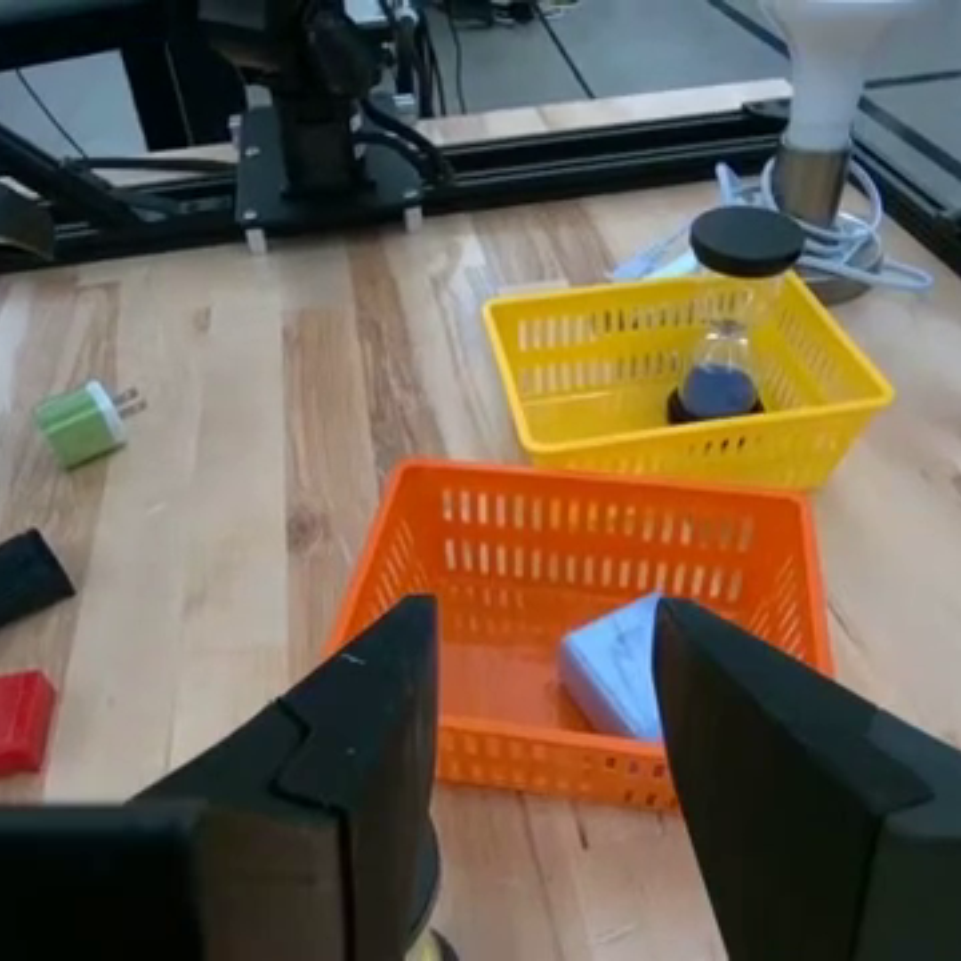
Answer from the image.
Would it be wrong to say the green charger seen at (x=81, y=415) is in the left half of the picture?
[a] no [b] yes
[a] no
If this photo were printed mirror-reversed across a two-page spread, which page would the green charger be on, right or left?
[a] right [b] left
[a] right
